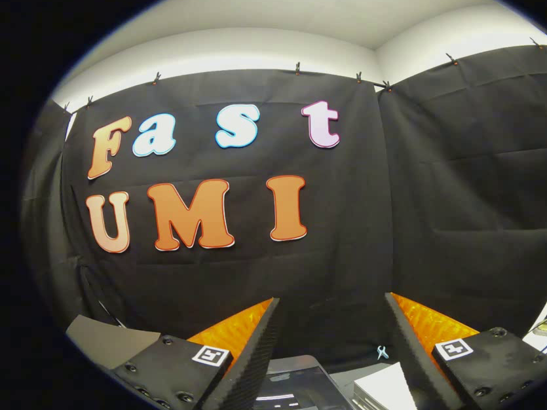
[request] Depth estimate for the surface at column 334, row 342, please.
[reply] 0.934 meters
[request] need distance the surface at column 334, row 342 to the surface at column 296, row 101
[reply] 1.517 meters
[request] how much further back is the surface at column 296, row 101 compared to the surface at column 463, row 334
[reply] 0.943 meters
[request] Where along the depth axis is the surface at column 503, row 223, counting from the camera?
[reply] 0.450 meters
